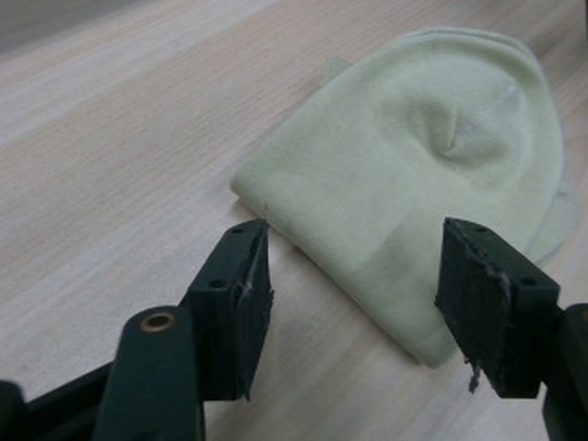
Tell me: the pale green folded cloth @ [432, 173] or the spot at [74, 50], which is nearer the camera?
That's the pale green folded cloth @ [432, 173].
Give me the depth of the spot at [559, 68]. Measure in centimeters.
About 16.5cm.
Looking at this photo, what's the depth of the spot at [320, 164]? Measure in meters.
It's about 0.103m away.
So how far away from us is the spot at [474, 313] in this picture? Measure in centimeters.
7.7cm, roughly.
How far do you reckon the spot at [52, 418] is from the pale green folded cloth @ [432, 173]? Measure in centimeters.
That's roughly 9.7cm.
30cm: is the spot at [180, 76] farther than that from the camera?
nope
